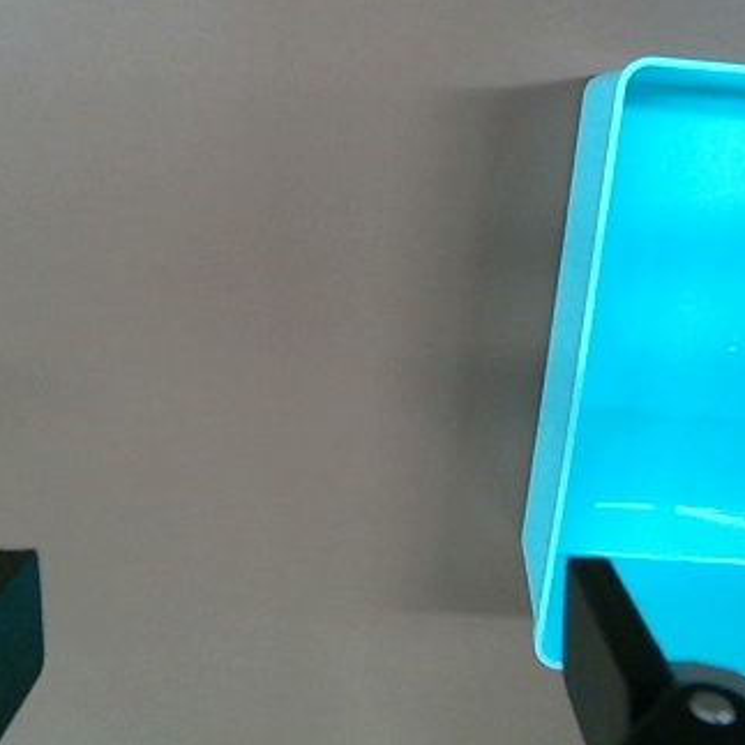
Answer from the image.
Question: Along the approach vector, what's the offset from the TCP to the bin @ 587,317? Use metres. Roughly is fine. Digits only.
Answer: 0.26

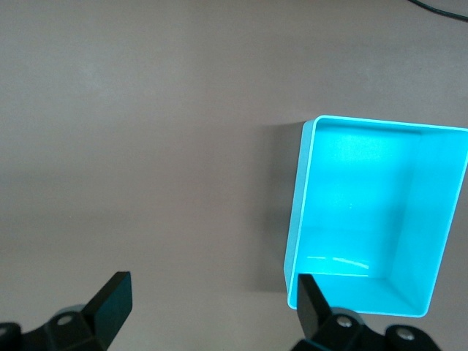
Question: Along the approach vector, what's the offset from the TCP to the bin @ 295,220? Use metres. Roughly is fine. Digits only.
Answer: 0.31

